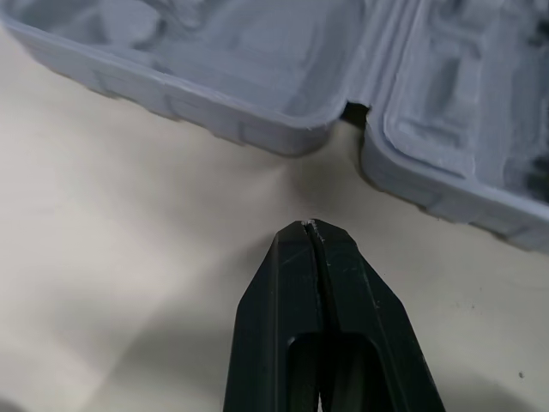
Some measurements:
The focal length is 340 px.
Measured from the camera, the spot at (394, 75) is 4.7in away.
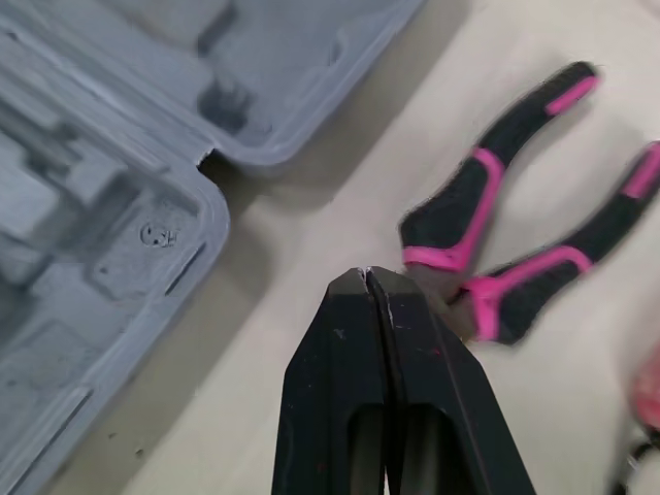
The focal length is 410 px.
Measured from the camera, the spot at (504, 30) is 6.1in away.
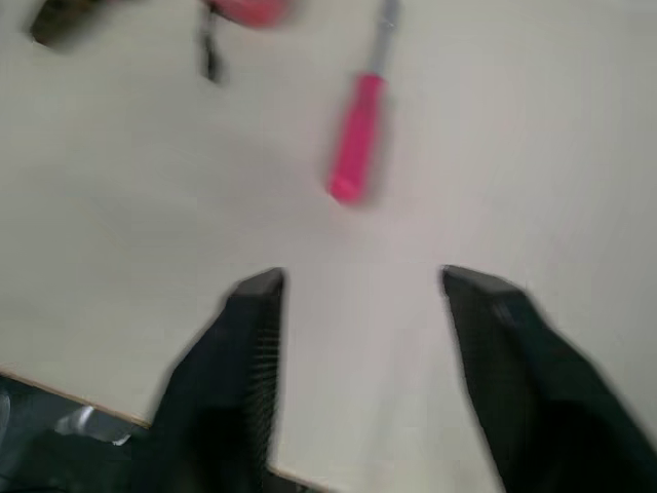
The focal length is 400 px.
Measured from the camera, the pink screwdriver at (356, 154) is 8.9in away.
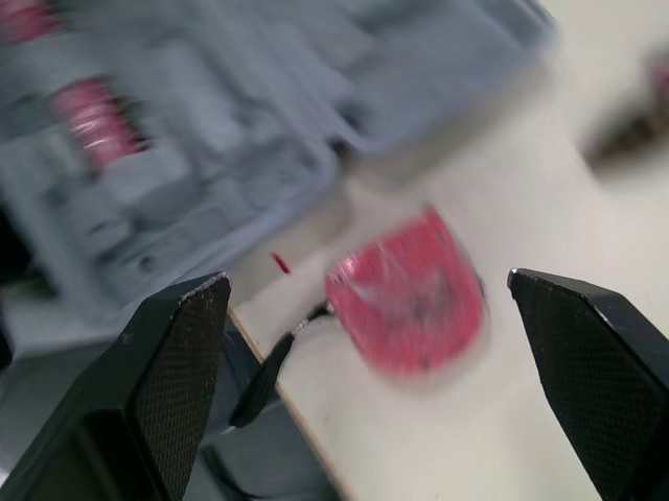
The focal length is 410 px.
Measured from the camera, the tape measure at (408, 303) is 6.4in away.
